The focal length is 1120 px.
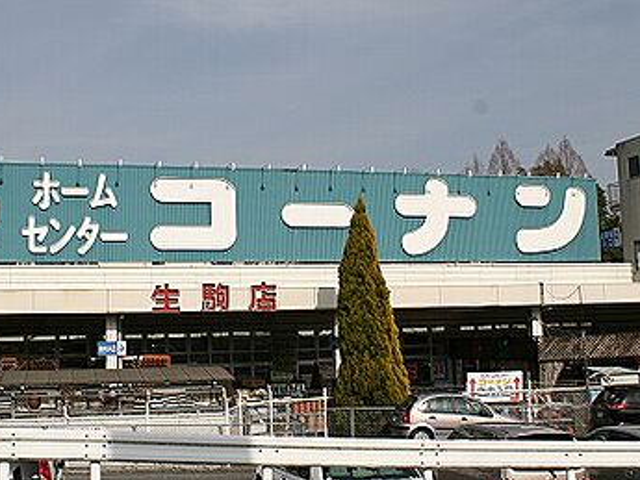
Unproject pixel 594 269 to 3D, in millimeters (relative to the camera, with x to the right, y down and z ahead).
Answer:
(10273, 1114, 42283)

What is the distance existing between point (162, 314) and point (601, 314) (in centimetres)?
1887

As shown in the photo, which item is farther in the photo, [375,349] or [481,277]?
[481,277]

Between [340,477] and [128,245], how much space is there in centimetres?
2510

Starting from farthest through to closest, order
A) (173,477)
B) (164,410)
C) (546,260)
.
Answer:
(546,260) > (164,410) > (173,477)

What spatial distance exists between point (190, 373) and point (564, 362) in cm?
1412

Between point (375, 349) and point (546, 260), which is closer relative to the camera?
point (375, 349)

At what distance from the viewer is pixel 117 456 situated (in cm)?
1261

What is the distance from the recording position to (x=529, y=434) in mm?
17245

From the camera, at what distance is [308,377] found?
4184 centimetres

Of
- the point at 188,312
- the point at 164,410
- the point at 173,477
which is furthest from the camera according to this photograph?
the point at 188,312

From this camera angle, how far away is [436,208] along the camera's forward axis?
135ft

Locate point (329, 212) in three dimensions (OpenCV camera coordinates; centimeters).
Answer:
(33, -99, 4000)

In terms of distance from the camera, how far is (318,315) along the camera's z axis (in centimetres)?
4046

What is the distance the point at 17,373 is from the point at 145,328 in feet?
30.4

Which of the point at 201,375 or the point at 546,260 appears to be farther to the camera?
the point at 546,260

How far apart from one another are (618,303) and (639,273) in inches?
169

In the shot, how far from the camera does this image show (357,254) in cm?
3203

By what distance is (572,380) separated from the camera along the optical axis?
40564mm

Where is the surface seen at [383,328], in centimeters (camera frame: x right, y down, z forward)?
(173, 245, 3086)

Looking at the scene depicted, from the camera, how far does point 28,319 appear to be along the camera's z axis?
3778 cm

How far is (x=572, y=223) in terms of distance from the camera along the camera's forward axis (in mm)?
43251

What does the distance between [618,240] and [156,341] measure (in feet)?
68.5
